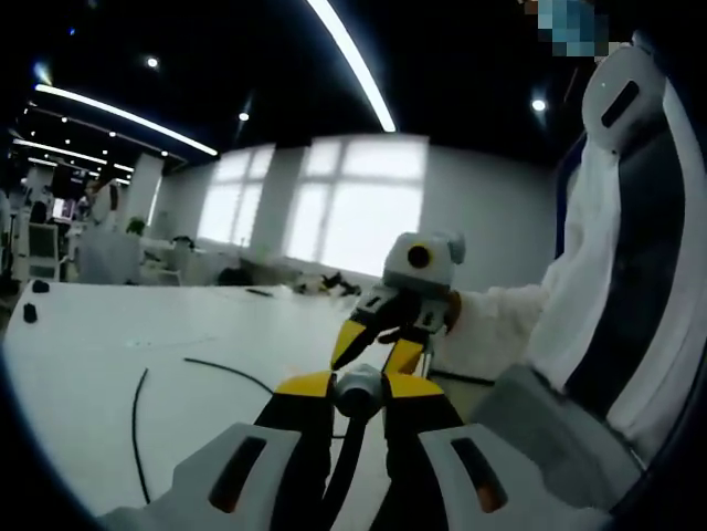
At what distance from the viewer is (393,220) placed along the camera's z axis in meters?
2.452

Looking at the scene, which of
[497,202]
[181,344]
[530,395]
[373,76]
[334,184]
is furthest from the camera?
[334,184]

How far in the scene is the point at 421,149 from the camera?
2371mm

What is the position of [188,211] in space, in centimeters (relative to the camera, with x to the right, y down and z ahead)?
(-323.9, -105.1, 356.5)

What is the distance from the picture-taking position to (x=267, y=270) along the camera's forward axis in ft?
8.815

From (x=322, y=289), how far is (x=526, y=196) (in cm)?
232.5

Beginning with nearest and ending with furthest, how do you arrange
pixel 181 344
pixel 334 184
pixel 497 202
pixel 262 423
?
pixel 262 423 < pixel 181 344 < pixel 497 202 < pixel 334 184

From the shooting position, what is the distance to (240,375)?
0.445 meters

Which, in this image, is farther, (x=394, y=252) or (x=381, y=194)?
(x=381, y=194)

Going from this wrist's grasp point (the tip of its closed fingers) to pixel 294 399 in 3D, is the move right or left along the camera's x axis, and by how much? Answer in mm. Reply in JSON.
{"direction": "left", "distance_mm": 27}

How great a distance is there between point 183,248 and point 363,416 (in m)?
3.128

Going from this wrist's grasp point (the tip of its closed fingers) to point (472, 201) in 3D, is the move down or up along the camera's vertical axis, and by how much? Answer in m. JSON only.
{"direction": "up", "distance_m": 0.736}

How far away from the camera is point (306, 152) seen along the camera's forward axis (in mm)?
2837

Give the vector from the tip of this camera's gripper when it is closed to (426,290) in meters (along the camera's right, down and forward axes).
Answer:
(0.072, -0.033, 0.124)

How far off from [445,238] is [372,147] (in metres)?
2.704

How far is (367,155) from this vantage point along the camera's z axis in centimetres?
257.5

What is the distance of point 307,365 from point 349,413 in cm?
55.7

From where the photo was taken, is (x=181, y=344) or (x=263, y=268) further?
(x=263, y=268)

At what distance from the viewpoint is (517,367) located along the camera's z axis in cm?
21.2

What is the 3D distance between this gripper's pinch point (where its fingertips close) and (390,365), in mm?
64

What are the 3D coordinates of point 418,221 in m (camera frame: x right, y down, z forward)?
(0.652, -0.469, 2.371)

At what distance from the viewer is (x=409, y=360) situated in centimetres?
17.8

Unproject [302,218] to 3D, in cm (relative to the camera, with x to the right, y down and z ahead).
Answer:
(-67.0, -59.3, 279.9)

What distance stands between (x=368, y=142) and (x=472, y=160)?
4.133 feet

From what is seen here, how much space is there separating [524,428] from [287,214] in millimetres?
3037

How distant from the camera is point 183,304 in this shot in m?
0.753

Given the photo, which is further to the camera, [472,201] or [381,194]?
[381,194]
